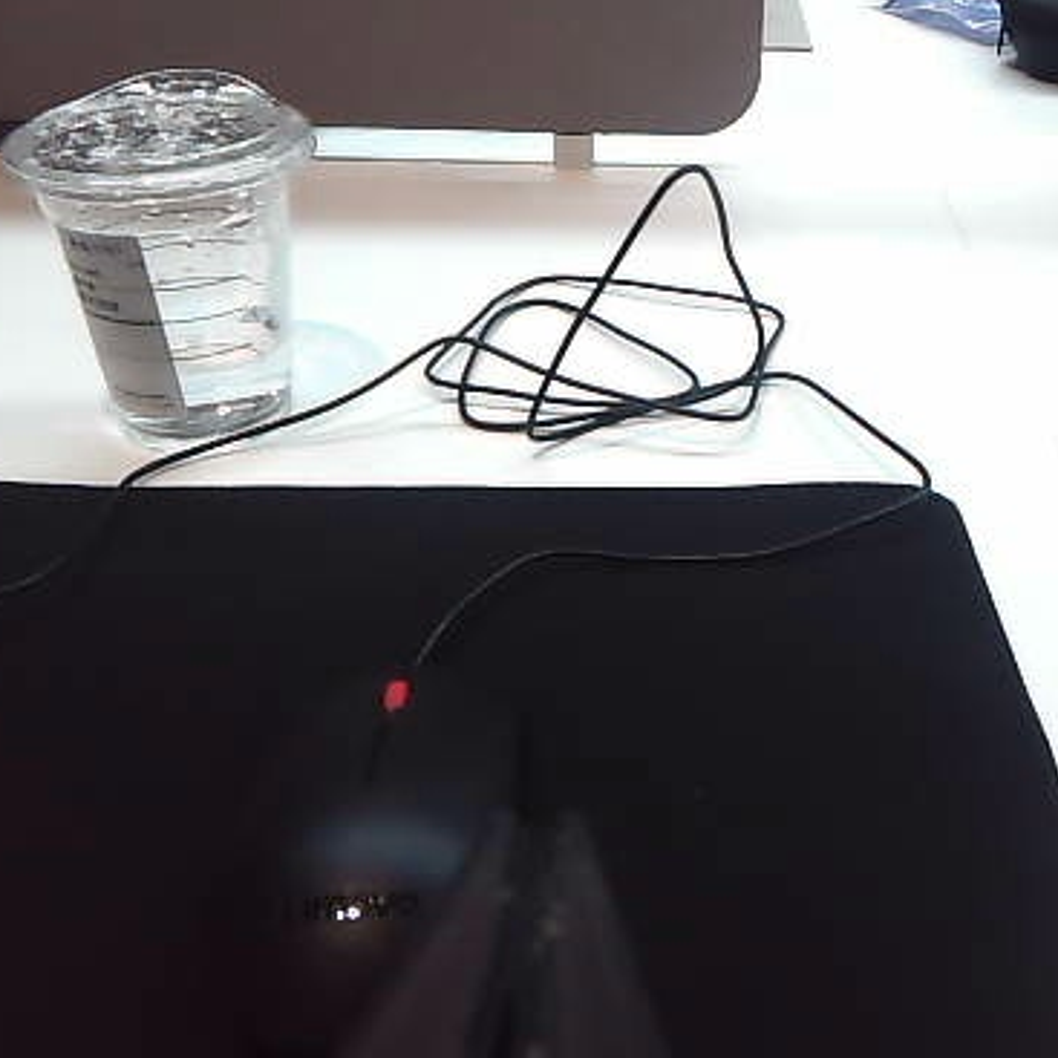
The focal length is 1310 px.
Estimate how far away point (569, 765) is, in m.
0.32
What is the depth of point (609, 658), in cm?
35.7
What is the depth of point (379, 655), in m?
0.36
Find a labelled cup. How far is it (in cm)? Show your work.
Pixel: (168, 252)
Edges: (127, 78), (274, 410)
Size in pixels = sqrt((274 - 127)^2 + (410 - 78)^2) = 363 px
Real size: about 12.6 cm
Depth = focal length * real size / size in pixels = 1310 * 12.6 / 363 = 45.5 cm
